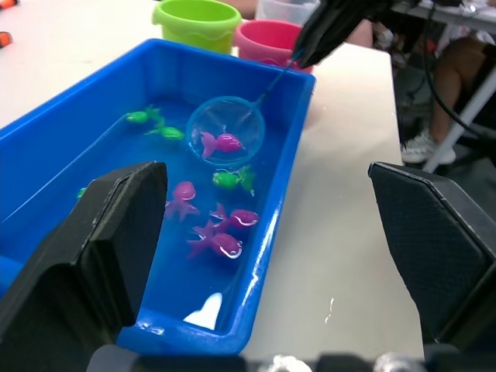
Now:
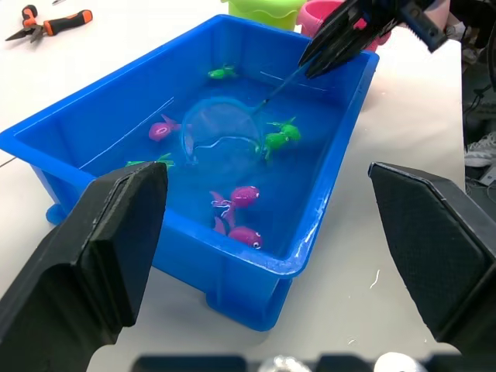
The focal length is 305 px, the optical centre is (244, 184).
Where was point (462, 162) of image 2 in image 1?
hidden
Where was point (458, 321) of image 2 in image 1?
on the gripper
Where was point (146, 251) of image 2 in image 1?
on the gripper
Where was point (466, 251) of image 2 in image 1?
on the gripper
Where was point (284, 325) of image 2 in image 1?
out of view
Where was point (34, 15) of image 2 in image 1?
out of view
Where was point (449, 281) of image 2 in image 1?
on the gripper
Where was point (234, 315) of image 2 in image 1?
out of view
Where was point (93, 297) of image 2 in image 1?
on the gripper
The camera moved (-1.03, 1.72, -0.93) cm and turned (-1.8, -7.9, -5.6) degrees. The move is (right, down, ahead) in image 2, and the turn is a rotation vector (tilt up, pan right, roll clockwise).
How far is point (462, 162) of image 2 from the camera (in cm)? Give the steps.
Match in image 1: hidden, so can't triangulate
Depth ~ 33.0 cm
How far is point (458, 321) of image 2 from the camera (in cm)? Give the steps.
Match in image 1: it moves with the camera, so can't triangulate
Depth ~ 6.2 cm
